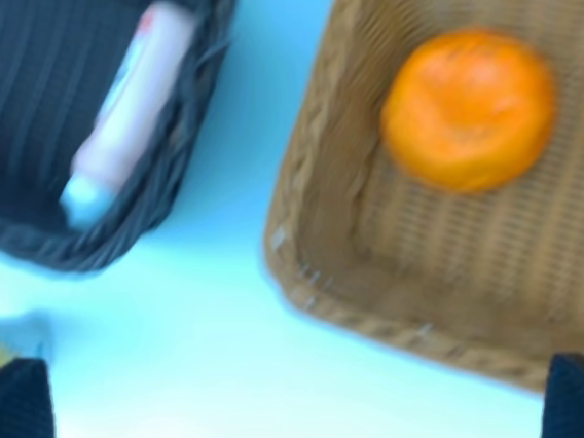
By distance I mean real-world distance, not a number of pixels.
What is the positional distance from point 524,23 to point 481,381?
0.18 meters

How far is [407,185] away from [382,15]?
8.2 centimetres

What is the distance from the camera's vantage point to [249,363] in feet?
1.08

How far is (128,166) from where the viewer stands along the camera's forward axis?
0.958 feet

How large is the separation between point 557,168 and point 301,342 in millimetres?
154

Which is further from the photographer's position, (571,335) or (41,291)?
(41,291)

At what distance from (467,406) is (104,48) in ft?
0.91

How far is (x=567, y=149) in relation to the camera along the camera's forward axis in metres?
0.31

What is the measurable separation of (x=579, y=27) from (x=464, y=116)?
0.273 ft

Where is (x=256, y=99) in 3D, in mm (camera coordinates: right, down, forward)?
(-20, -66, 348)

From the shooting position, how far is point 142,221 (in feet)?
0.81

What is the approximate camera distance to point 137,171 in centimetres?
24.8

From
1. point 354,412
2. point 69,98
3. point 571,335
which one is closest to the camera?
point 571,335

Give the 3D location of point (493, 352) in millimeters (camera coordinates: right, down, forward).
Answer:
(79, 53, 250)

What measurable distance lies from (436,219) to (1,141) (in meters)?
0.25

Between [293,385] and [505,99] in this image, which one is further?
[293,385]

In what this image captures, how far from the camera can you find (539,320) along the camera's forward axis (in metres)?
0.29

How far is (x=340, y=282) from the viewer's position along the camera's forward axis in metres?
0.28

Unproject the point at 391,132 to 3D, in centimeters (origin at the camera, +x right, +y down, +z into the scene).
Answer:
(4.4, -3.8, 27.8)

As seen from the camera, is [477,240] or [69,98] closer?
[477,240]

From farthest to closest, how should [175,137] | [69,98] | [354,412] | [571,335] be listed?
[69,98] → [354,412] → [571,335] → [175,137]

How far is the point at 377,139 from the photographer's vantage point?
0.32 m

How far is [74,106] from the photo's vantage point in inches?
14.16
